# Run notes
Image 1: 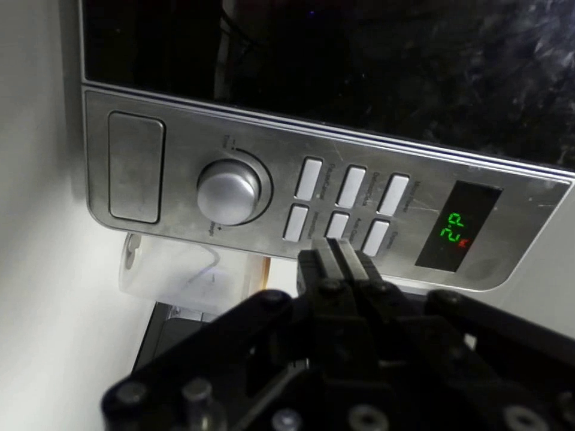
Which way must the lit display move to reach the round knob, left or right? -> left
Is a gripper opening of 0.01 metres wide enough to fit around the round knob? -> no
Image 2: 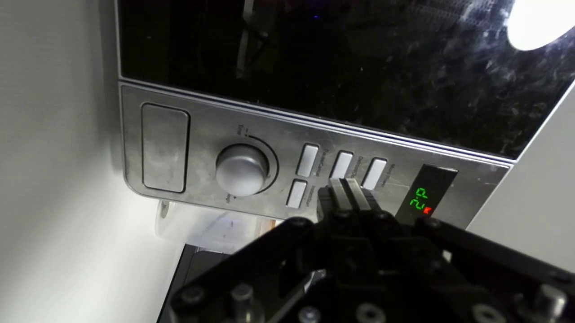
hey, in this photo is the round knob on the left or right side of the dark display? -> left
